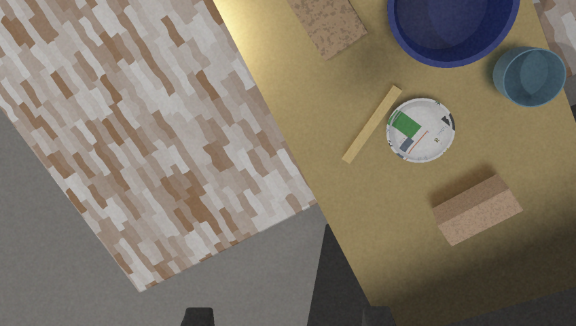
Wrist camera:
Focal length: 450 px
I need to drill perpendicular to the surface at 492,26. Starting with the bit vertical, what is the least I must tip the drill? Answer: 84°
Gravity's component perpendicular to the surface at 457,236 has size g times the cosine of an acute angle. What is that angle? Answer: 0°
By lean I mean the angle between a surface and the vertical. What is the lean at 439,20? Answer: 90°
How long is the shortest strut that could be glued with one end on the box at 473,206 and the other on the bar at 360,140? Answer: 0.10 m
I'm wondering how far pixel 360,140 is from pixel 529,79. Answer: 0.16 m
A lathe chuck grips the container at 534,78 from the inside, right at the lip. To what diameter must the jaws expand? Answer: 0.05 m
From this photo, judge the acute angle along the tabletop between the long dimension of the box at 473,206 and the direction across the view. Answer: 36°
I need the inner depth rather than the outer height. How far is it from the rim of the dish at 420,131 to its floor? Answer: 0.01 m
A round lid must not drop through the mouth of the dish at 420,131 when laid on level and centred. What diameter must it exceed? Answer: 0.06 m
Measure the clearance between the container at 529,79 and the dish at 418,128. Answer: 0.05 m
